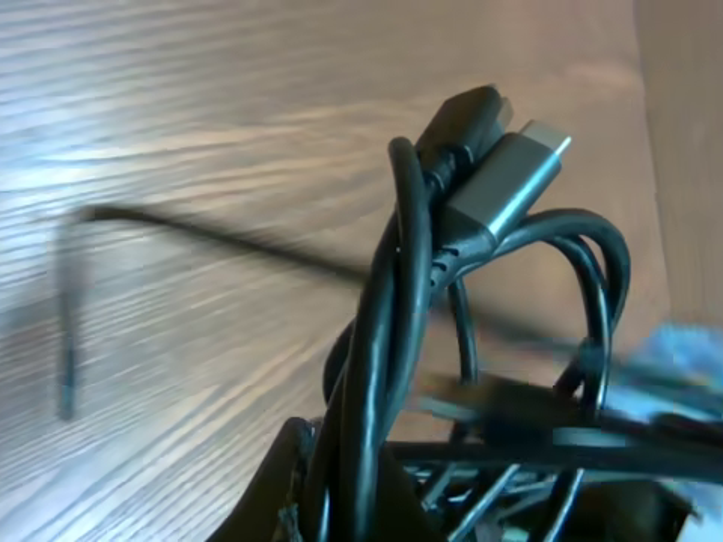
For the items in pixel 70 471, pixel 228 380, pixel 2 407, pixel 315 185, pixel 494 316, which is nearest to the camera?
pixel 2 407

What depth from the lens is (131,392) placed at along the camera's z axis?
0.284m

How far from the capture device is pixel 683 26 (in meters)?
0.730

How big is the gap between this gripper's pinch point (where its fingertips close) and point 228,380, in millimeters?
248

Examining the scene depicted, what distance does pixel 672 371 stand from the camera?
2.937 feet

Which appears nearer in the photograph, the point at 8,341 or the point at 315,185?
the point at 8,341

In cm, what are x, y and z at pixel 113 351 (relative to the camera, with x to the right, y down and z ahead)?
(-14.5, 4.7, 27.7)

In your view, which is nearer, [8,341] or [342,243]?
[8,341]

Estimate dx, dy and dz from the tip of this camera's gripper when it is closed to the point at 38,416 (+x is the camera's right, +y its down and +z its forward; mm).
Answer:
(-168, 44, 158)

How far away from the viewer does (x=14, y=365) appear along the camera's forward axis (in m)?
0.245

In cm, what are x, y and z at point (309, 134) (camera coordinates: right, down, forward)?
(-3.9, -10.2, 36.7)

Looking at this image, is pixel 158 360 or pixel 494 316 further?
pixel 494 316

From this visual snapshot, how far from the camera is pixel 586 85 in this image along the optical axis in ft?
2.163

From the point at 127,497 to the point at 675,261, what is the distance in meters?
0.872

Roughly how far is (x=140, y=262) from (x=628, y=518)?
0.400m

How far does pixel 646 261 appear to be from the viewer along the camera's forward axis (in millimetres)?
793

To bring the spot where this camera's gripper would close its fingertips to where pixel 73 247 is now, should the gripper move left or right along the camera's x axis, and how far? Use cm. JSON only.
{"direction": "left", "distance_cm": 15.4}

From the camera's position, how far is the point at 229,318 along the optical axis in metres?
0.326

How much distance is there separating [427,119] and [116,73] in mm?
270

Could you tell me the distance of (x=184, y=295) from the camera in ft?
1.001

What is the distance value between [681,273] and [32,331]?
914 millimetres

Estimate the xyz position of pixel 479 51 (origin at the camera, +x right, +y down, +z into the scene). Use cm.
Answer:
(12.0, -22.4, 50.5)

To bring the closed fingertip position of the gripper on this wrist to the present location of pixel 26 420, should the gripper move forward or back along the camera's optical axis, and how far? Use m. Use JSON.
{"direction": "forward", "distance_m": 0.154}

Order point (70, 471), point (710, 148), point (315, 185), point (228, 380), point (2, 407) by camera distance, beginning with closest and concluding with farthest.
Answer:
point (2, 407) → point (70, 471) → point (228, 380) → point (315, 185) → point (710, 148)

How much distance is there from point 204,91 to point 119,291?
139 mm

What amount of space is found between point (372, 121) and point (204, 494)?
30.9cm

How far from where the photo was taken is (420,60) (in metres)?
0.447
